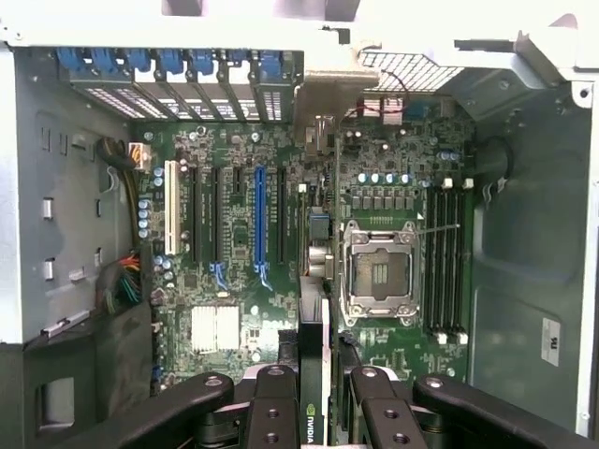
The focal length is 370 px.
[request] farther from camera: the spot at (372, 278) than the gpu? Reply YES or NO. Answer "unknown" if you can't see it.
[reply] YES
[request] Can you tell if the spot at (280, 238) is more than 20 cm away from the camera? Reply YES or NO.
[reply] YES
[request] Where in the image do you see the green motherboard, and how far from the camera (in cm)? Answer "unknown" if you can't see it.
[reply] (224, 281), 35.0 cm
